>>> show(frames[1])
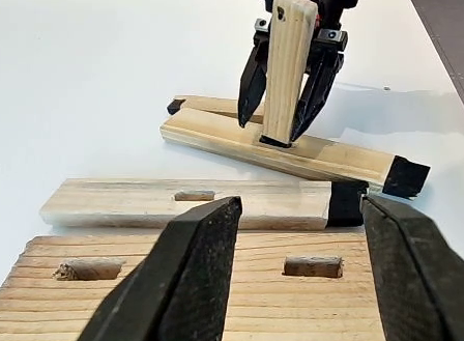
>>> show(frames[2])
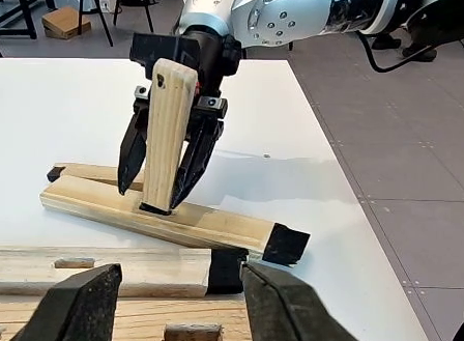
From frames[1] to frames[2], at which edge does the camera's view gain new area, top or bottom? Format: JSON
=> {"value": "top"}
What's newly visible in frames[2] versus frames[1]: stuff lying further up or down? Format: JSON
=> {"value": "up"}
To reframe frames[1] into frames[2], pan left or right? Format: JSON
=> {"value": "right"}
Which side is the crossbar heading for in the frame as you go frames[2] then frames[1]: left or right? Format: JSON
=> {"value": "right"}
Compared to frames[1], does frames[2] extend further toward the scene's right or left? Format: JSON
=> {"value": "right"}
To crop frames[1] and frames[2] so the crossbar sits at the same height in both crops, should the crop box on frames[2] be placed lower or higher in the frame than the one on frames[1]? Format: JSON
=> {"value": "lower"}
